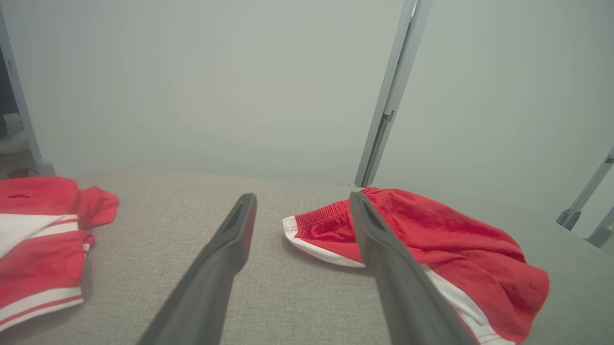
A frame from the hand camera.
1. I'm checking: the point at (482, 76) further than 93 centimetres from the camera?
No.
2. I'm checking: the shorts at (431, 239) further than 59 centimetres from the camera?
No.
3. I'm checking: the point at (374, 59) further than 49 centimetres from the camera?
Yes.
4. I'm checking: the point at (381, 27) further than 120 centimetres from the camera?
No.
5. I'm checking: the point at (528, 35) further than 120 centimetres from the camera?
No.
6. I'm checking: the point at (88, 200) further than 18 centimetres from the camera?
Yes.
